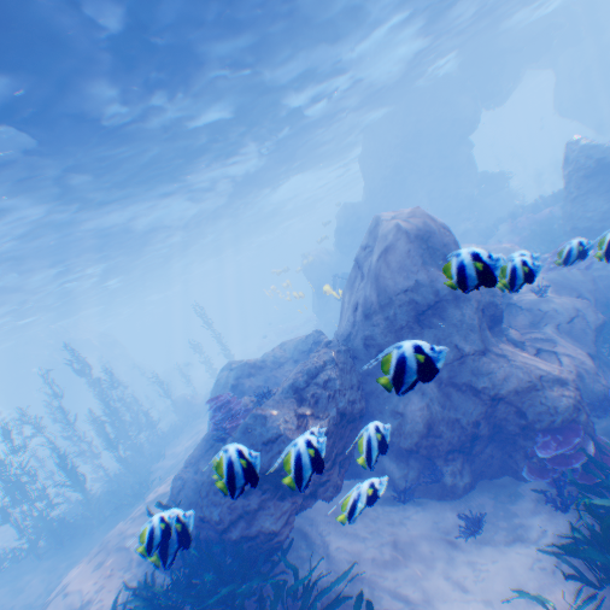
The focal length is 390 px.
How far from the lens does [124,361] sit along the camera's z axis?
150ft

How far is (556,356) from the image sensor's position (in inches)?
335

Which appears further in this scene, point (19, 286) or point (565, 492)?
point (19, 286)

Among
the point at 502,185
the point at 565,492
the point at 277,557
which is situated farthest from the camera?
the point at 502,185

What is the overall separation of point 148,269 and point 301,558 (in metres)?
35.9

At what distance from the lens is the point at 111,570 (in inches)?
351

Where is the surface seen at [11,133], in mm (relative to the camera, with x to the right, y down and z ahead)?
(-8185, -4775, 11779)

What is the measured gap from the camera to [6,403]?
1583 inches

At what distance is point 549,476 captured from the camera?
6583 millimetres

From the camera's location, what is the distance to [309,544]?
709 centimetres

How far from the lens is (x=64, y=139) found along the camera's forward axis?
43.4 feet

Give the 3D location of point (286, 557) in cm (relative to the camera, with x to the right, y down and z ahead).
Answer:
(-31, 453, 667)

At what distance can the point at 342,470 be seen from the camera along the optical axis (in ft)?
23.6

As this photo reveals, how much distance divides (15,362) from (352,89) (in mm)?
38950

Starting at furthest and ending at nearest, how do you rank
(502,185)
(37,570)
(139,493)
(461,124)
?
1. (502,185)
2. (461,124)
3. (139,493)
4. (37,570)

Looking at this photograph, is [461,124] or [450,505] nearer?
[450,505]

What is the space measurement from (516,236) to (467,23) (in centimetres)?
1193

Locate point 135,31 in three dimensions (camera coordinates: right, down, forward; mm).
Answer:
(-4250, -6909, 10609)

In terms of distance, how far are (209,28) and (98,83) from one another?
11.5ft

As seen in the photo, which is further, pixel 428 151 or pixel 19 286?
pixel 428 151

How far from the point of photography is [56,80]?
1078 cm

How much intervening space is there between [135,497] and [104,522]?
4.79ft

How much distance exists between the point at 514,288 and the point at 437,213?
97.2 ft
